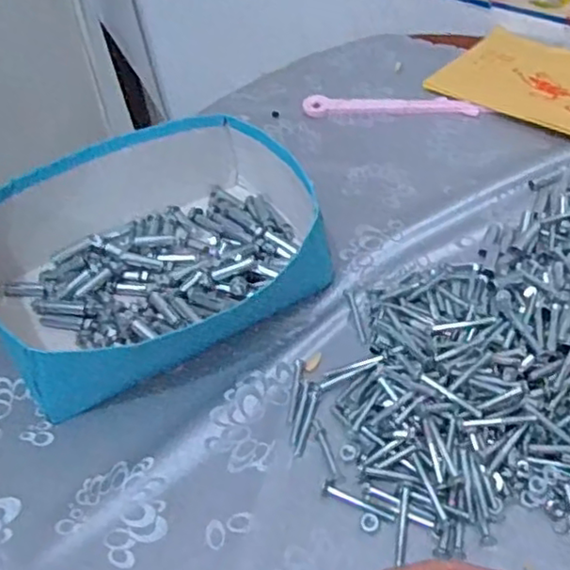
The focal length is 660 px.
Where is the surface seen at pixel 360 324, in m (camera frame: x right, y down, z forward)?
(0.068, 0.035, 0.592)

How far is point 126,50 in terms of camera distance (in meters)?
1.36

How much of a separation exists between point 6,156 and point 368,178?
3.089 ft

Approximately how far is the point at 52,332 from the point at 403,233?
1.167ft

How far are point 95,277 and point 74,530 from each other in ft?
0.77

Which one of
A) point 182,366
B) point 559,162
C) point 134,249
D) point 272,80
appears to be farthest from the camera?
point 272,80

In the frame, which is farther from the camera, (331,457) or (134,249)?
(134,249)

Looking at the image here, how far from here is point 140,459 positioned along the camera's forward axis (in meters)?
0.52

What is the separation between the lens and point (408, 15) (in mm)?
986

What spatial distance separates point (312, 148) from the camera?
2.575ft

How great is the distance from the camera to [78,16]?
4.375 feet

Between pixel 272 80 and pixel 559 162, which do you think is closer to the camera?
pixel 559 162

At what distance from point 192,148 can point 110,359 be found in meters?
0.26

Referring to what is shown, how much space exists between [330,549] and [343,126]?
51.4 centimetres

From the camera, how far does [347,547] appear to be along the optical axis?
469 mm

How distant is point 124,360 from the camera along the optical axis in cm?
55.0

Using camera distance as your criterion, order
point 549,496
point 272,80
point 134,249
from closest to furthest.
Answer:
1. point 549,496
2. point 134,249
3. point 272,80

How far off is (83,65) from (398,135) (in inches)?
35.08

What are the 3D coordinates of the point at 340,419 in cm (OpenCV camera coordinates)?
(4.4, 10.8, 53.0)

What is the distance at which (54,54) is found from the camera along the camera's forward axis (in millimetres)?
1340

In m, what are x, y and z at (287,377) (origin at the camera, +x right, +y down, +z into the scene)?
(0.002, 0.079, 0.563)

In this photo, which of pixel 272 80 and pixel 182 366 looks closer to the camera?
pixel 182 366

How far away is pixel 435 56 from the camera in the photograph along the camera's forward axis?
0.91 metres
